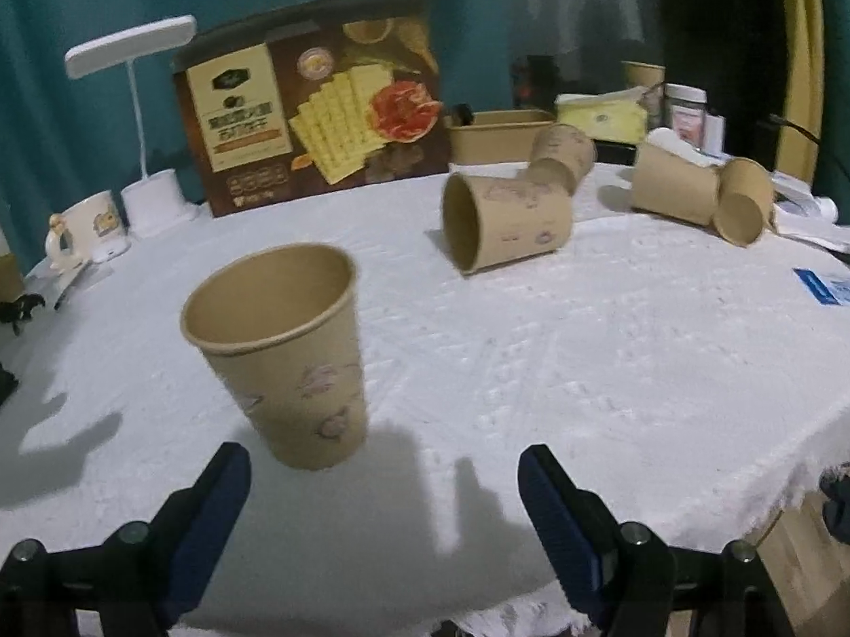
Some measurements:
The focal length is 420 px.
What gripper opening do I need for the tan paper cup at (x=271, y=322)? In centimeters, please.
The tan paper cup at (x=271, y=322): about 5.6 cm.
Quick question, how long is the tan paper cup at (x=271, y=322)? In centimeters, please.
Somewhere around 9.6 cm.
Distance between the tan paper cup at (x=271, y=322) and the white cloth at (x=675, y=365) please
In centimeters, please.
Looks like 21.9 cm.
